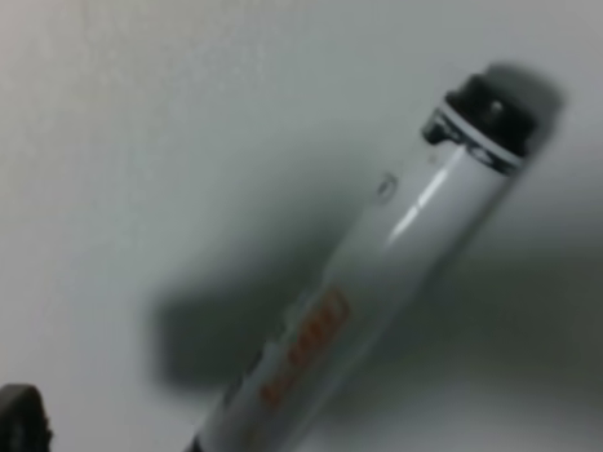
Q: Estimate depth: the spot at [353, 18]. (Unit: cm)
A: 12.0
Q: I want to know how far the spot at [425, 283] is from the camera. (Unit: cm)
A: 13.6
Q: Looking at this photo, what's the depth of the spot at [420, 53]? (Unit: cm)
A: 12.1
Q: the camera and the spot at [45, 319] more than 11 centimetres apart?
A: Yep
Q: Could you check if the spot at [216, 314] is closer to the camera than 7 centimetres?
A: Nope
